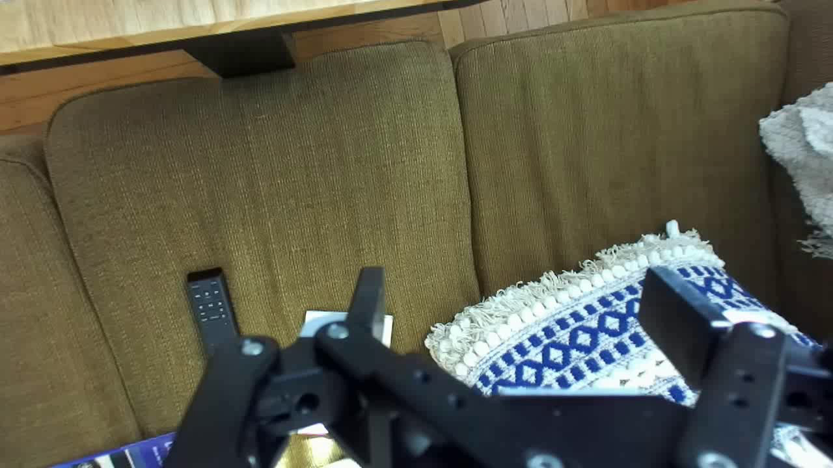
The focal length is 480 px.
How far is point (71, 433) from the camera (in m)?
0.660
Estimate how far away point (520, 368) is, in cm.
60.9
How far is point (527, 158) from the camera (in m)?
0.700
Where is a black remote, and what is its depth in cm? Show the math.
Position in the image: (209, 298)
Edge pixels: (194, 315), (231, 306)
Apparent span = √((231 - 194)² + (315 - 306)²) = 38 px
Actual span ≈ 5.1 cm
Distance = focal length · actual span / apparent span = 480 · 5.1 / 38 = 64.4 cm
